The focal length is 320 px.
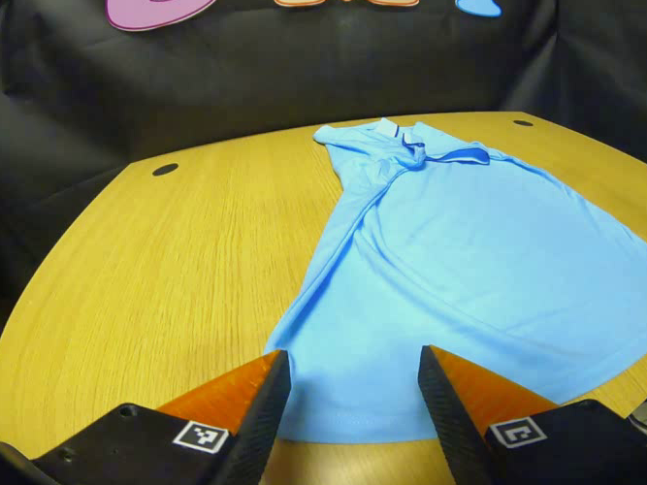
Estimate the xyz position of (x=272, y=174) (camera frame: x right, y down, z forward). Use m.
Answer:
(-0.077, -0.113, 0.442)

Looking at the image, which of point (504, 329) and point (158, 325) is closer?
point (504, 329)

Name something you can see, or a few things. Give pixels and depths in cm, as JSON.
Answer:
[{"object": "wooden counter", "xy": [157, 280], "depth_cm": 26.6}, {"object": "light blue shirt", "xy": [468, 261], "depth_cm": 23.9}]

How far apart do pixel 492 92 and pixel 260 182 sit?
72.9cm

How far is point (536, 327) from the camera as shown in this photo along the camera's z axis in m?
0.171

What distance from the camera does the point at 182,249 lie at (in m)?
0.304

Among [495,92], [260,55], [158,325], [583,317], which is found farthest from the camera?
[495,92]

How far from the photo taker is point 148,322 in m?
0.222

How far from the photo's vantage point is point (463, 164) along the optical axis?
1.288 ft

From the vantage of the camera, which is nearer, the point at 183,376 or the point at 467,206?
the point at 183,376

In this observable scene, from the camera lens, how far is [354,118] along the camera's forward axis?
0.672 m

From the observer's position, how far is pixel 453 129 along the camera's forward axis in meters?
0.552

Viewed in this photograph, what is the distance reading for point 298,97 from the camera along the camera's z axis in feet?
1.998

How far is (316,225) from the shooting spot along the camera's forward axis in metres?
0.318

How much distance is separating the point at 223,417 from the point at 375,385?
104 millimetres

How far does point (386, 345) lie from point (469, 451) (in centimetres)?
11.9

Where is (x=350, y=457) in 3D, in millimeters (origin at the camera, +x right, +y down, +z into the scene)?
(11, 131, 128)

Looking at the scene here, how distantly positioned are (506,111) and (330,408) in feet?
3.184
